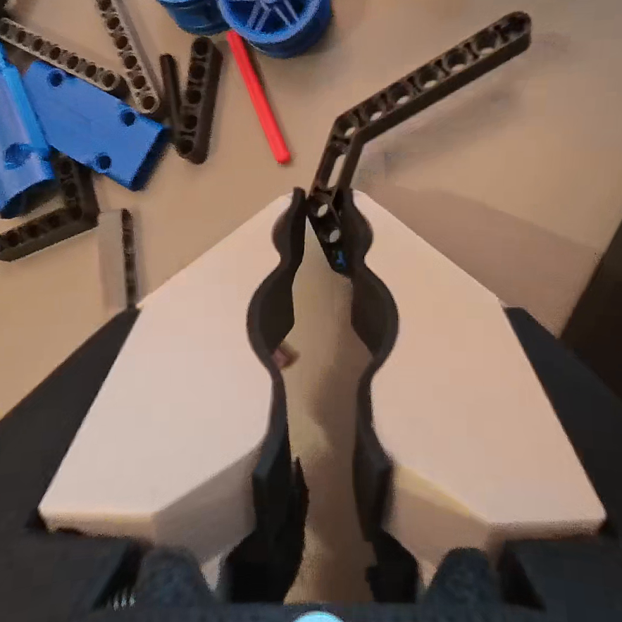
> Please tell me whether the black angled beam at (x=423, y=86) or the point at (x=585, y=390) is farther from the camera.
The black angled beam at (x=423, y=86)
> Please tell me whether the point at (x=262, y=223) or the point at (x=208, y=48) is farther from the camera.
The point at (x=208, y=48)
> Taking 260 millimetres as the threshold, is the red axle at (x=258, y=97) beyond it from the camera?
No
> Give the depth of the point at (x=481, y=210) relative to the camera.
157 millimetres
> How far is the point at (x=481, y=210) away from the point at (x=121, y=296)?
110 millimetres
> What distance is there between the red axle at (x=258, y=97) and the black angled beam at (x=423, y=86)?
55 millimetres
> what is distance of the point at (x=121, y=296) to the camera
175 millimetres
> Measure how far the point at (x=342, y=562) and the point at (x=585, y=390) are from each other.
104 millimetres
